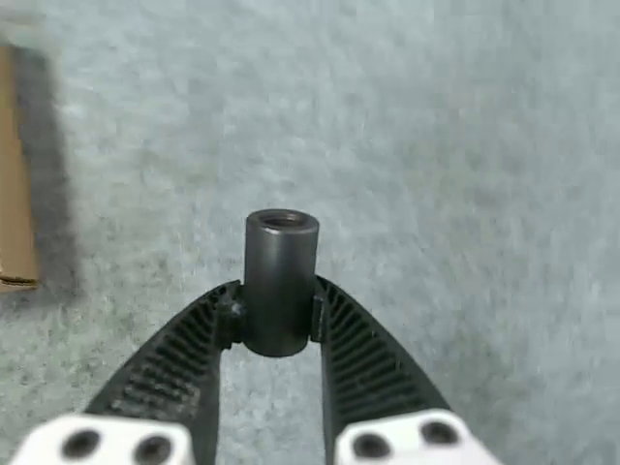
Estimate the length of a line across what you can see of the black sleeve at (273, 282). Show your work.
Physical size ≈ 1.9 cm
Edges: (243, 281), (313, 285)
Size in the image = √((313 − 243)² + (285 − 281)²) = 70 px
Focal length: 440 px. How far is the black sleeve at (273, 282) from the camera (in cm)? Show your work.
Depth = focal length × physical size / size in the image = 440 × 1.9 / 70 = 11.9 cm
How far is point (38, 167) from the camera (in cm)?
25.8
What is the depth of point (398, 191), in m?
0.265
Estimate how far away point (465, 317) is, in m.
0.260
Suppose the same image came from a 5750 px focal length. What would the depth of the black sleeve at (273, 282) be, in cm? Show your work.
Depth = focal length × physical size / size in the image = 5750 × 1.9 / 70 = 156.1 cm
